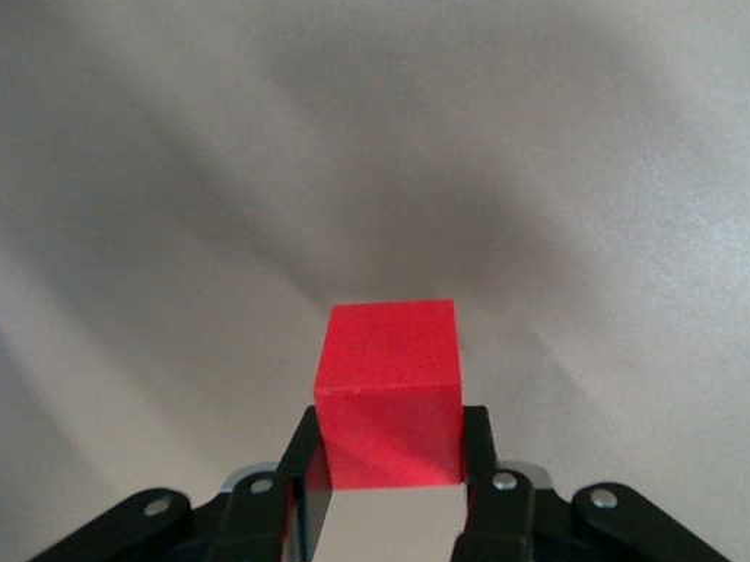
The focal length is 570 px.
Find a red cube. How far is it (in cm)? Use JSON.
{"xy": [387, 387], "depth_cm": 12.7}
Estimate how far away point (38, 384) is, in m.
0.276
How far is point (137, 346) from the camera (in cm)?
25.5
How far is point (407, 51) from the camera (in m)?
0.196
